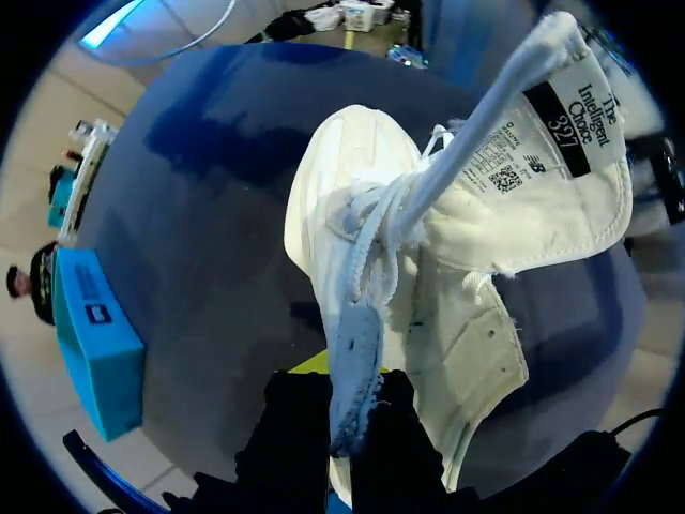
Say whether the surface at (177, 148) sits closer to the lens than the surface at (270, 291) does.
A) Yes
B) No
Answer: B) No
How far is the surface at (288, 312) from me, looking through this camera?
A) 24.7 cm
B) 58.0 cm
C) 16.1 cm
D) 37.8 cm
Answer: A) 24.7 cm
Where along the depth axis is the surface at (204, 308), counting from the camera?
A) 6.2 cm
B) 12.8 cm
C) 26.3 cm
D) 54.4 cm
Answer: C) 26.3 cm
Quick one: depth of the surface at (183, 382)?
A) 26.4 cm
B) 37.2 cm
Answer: A) 26.4 cm
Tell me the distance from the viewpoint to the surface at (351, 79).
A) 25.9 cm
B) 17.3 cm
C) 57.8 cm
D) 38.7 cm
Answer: A) 25.9 cm
